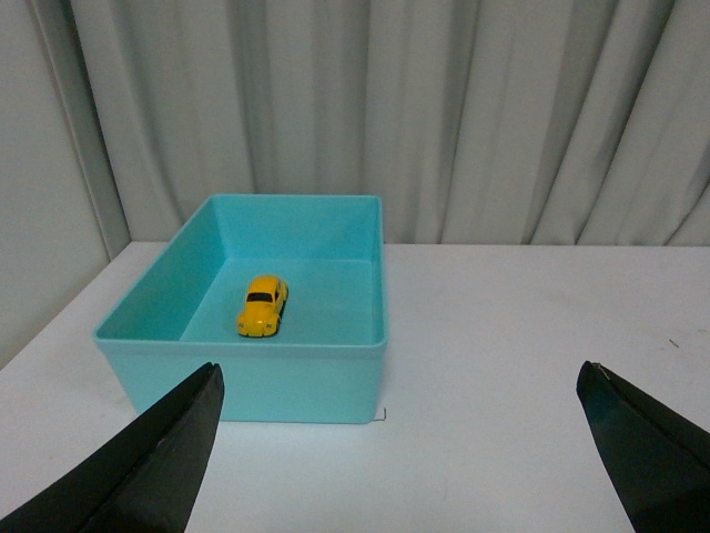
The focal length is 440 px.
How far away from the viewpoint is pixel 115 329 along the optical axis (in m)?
0.369

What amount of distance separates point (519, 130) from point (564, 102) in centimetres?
6.8

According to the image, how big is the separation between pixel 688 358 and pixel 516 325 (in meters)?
0.185

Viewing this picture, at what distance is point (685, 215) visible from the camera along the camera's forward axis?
0.660m

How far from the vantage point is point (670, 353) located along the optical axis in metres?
0.496

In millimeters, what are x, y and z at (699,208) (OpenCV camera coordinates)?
(519, -97, 660)

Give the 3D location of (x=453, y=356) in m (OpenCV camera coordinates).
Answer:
(0.107, 0.092, 0.483)

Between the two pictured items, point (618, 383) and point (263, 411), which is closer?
point (618, 383)

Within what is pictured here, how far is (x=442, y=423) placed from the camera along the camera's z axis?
1.334 feet

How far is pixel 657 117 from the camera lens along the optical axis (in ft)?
1.857

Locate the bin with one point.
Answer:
[334,379]

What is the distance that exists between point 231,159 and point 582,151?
0.484 metres

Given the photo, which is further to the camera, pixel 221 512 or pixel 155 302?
pixel 155 302

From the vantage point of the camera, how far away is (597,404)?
94 millimetres

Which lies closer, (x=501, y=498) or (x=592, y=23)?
(x=501, y=498)

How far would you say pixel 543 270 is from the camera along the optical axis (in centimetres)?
66.0

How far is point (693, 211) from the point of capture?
663 mm

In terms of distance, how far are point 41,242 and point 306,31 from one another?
15.90 inches
